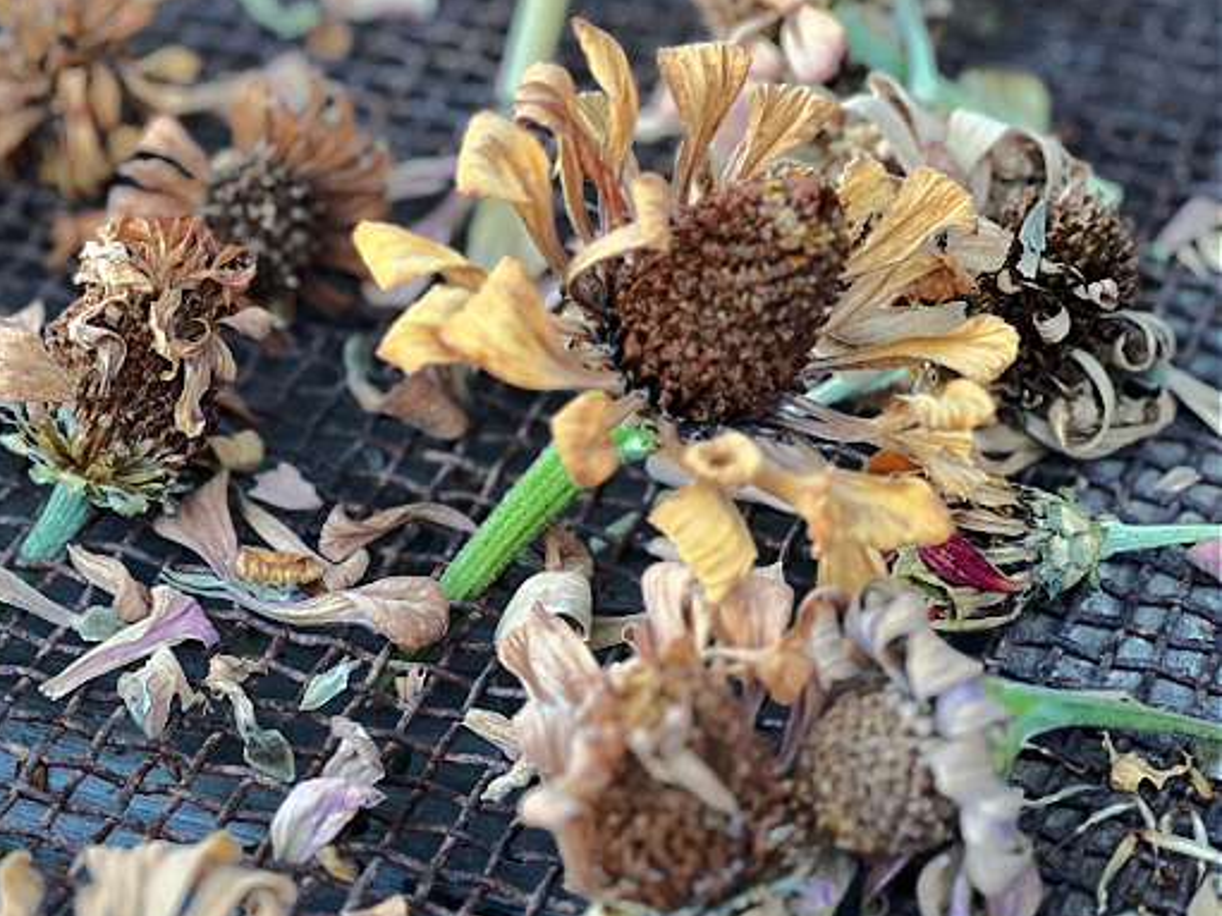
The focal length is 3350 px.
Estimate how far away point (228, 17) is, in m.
0.350
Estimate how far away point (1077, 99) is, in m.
0.337
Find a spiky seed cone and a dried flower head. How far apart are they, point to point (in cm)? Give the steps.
Spiky seed cone: at (730, 297), depth ≈ 26.0 cm
Dried flower head: at (709, 290), depth ≈ 26.0 cm
Offset in the image plane ≈ 0.2 cm
Depth offset = 26.0 − 26.0 = 0.0 cm
Distance = √(offset in the image plane² + depth offset²) = √(0.2² + 0.0²) = 0.2 cm
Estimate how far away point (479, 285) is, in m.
0.260
